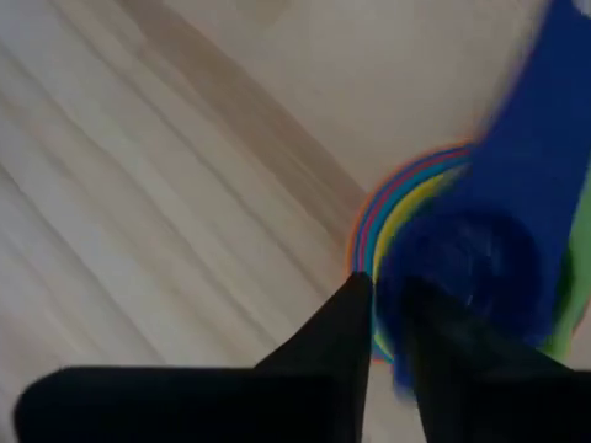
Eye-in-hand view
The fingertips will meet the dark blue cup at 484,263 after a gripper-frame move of 3 centimeters to the right, 0 centimeters up and 1 centimeter forward.
